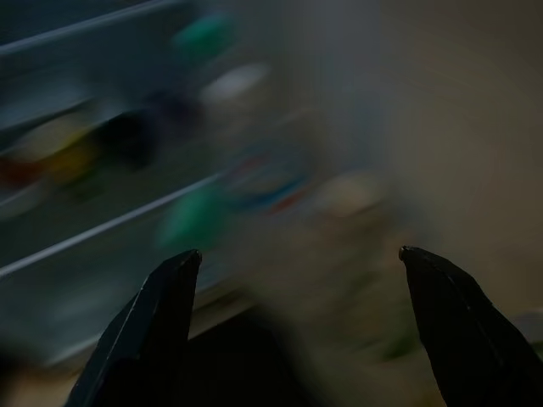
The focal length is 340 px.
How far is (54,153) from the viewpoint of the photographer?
0.447 meters

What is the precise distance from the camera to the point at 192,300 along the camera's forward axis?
10.1 cm

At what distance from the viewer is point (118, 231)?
48.1cm

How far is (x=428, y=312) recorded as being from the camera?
0.303 feet

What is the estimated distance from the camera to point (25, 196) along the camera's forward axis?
0.487 metres

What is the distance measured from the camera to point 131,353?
0.065m

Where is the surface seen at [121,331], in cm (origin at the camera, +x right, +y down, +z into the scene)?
(-3.0, 2.7, 6.9)

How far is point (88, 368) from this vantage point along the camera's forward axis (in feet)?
0.206

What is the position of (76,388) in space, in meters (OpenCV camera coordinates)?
(-0.034, 0.034, 0.060)

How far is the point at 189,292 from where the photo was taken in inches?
3.89

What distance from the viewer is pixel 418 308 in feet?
0.325
